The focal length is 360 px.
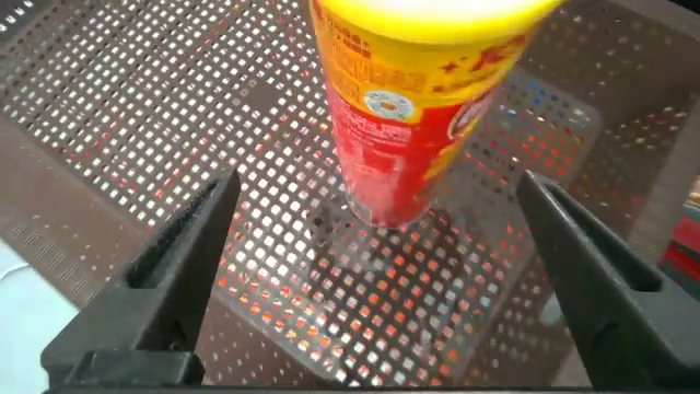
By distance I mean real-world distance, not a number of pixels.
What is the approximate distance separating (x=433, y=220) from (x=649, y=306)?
18.6cm

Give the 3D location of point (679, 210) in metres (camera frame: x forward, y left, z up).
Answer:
(0.190, -0.177, -0.004)

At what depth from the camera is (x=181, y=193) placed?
27.7 cm

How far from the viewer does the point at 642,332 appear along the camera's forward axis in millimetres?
73

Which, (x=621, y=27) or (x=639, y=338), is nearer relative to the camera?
(x=639, y=338)

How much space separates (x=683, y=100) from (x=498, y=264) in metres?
0.15

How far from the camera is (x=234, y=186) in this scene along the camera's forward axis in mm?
120

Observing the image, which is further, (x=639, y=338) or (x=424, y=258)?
(x=424, y=258)

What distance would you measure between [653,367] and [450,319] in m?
0.18

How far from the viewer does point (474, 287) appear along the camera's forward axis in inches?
9.74

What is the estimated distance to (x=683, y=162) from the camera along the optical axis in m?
0.20

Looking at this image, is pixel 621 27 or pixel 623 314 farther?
pixel 621 27

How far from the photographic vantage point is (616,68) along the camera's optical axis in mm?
262

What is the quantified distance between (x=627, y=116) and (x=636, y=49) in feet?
0.17

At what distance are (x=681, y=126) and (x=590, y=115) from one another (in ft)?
0.19

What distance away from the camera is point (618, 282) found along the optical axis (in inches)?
3.20

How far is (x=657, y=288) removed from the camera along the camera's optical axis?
0.08 metres

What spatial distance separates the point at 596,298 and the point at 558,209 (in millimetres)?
27

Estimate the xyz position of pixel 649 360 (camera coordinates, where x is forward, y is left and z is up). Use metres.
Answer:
(0.072, -0.060, -0.032)

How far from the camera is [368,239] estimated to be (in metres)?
0.26

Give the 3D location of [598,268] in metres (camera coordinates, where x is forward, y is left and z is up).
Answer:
(0.086, -0.060, -0.016)
